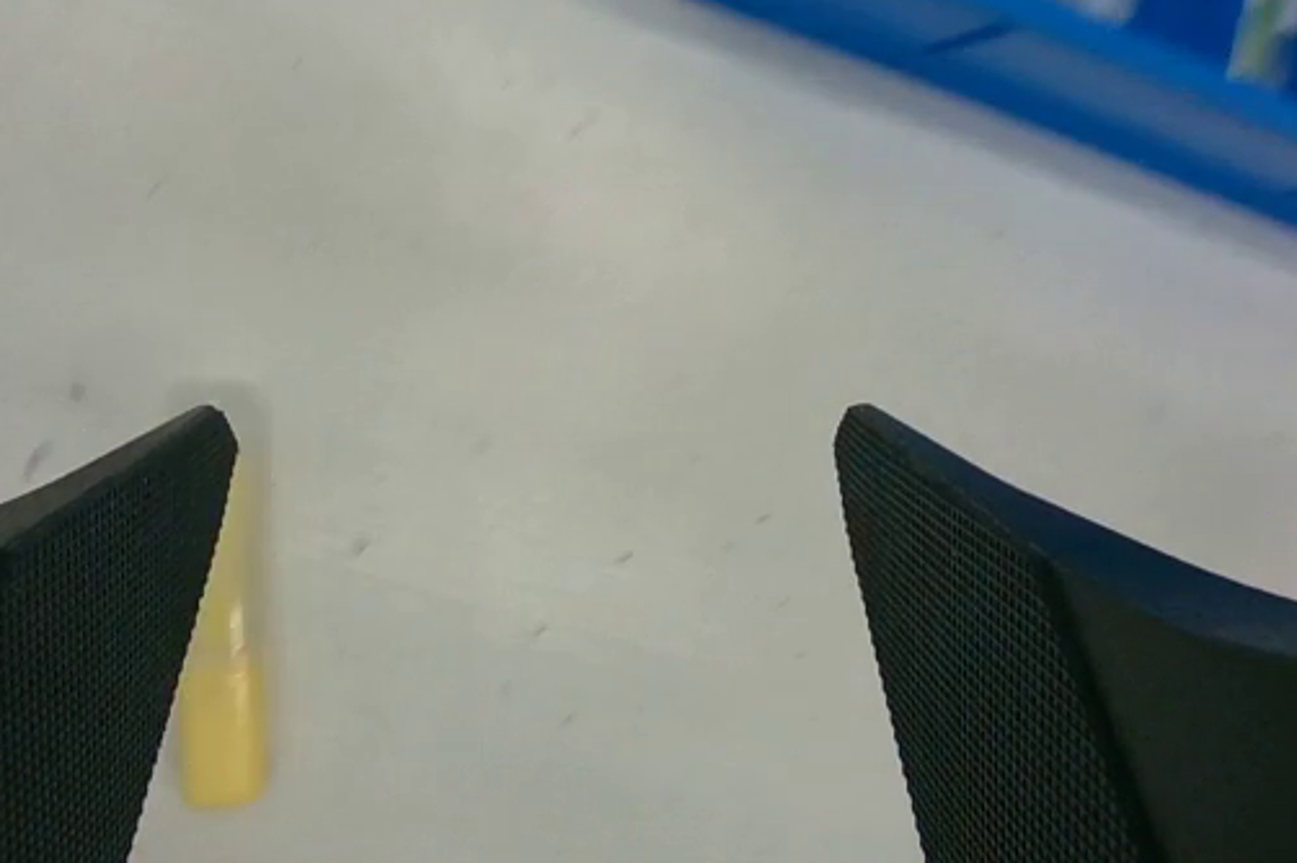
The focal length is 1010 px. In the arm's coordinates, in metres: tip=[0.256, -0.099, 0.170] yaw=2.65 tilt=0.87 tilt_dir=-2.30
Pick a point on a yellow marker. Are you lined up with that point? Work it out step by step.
Yellow marker: at (218, 706)
Where the gripper would land if lowered straight down: (398, 393)
Error right in the picture ≈ -0.053 m
Error up in the picture ≈ -0.086 m
Picture right, in the arm's axes = (cos(yaw), sin(yaw)) = (cos(2.65), sin(2.65)) = (-0.882, 0.472)
Picture up, in the arm's axes = (-sin(yaw), cos(yaw)) = (-0.472, -0.882)
Move = error right · picture right + error up · picture up = -0.053 · (-0.882, 0.472) + (-0.086) · (-0.472, -0.882) = (0.087, 0.051) m
New position = tip + move = (0.256, -0.099) + (0.087, 0.051) = (0.343, -0.048) m
Distance to move = √(0.087² + 0.051²) = 0.101 m
Lined up (within 0.02 m)? 0.101 ≥ 0.02, so no
